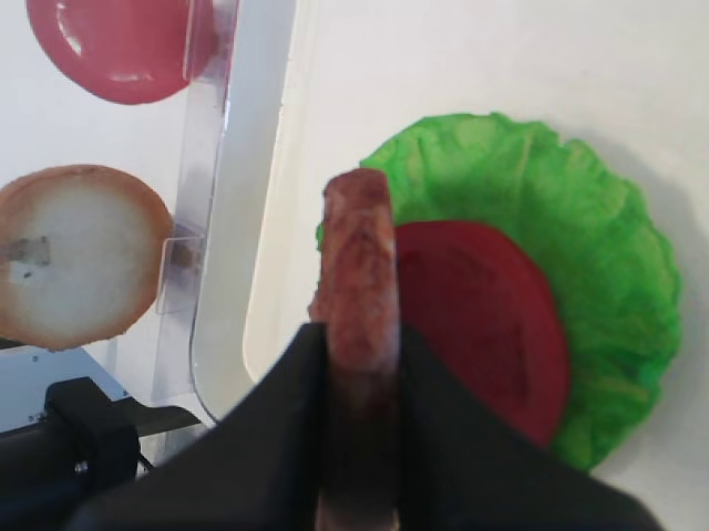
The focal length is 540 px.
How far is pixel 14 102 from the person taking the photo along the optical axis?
18.08 inches

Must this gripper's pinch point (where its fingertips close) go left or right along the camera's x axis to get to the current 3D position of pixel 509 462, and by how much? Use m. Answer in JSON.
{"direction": "right", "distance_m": 0.019}

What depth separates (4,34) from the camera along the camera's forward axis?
462 mm

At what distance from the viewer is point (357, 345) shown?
0.098 meters

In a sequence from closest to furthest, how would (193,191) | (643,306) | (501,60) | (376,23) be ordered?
(643,306)
(501,60)
(376,23)
(193,191)

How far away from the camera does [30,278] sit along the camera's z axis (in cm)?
25.2

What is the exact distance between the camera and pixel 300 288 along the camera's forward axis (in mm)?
251

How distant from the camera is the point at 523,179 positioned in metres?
0.155

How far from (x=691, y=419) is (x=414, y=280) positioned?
0.084 meters

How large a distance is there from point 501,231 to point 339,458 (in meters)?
0.087

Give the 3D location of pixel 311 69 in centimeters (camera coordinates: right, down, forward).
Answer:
(-2.0, -7.8, 23.5)

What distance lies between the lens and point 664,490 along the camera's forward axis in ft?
0.508

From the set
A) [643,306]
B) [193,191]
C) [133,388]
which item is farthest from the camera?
[133,388]

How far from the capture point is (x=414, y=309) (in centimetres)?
16.6

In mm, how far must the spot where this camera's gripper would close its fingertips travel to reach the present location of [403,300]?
49

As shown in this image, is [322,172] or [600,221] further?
[322,172]

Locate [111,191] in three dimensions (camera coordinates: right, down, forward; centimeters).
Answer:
(-12.1, -2.8, 26.7)

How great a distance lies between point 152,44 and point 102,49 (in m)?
0.021

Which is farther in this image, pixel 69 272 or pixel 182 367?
pixel 182 367

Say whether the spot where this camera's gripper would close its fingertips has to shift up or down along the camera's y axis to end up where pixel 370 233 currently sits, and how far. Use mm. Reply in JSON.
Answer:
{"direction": "up", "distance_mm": 28}

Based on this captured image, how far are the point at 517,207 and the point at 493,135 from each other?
22mm

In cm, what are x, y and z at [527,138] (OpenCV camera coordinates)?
(4.8, -3.1, 15.2)

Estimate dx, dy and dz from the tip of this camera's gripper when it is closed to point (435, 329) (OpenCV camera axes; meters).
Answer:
(0.024, -0.001, 0.038)

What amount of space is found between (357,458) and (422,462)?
26 mm

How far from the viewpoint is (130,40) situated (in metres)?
0.241

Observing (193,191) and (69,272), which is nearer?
(69,272)
